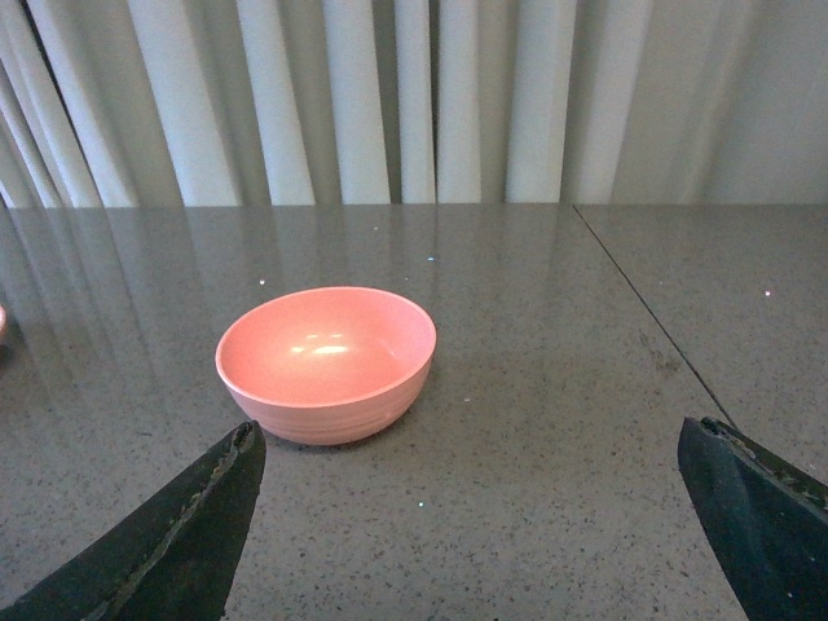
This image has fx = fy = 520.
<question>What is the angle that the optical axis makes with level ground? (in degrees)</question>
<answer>30°</answer>
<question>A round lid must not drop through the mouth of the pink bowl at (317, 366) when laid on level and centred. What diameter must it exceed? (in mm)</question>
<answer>131 millimetres</answer>
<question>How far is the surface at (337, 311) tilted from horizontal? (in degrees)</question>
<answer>78°</answer>
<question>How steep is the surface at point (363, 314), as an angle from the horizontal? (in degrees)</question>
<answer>82°</answer>
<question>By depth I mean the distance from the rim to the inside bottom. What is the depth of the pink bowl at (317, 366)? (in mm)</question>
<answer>56 millimetres</answer>
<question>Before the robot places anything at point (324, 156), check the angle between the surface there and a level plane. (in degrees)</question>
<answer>88°</answer>
